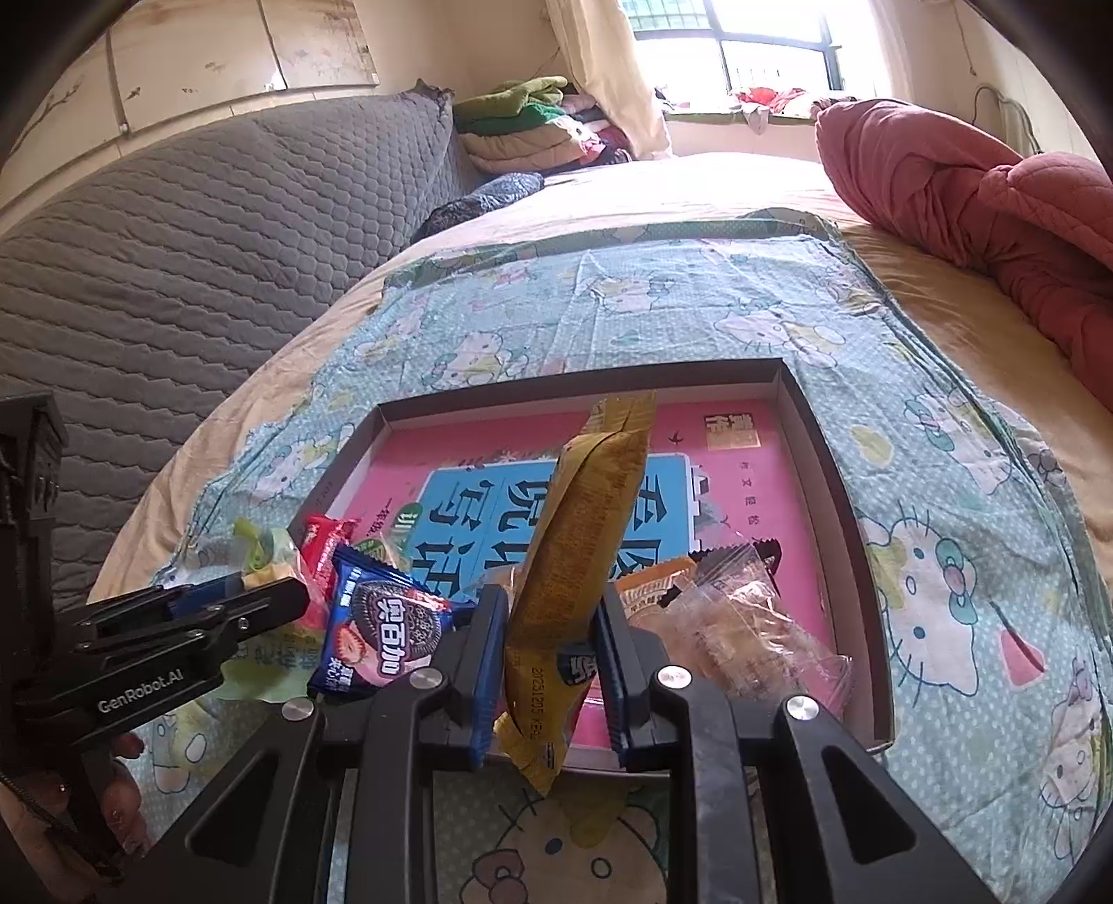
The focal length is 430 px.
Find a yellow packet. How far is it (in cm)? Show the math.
Location: (600, 466)
Edges: (521, 575), (601, 594)
Size in the image = sqrt((601 - 521)^2 + (594 - 575)^2) = 82 px
Real size: about 2.2 cm
Depth = focal length * real size / size in the image = 430 * 2.2 / 82 = 11.5 cm
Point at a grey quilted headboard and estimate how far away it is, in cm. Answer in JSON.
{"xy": [299, 224], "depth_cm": 67.3}
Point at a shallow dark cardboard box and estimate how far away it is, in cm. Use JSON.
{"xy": [755, 377], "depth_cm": 24.5}
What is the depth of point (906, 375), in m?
0.239
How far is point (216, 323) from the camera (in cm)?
52.5
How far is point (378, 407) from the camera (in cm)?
31.9
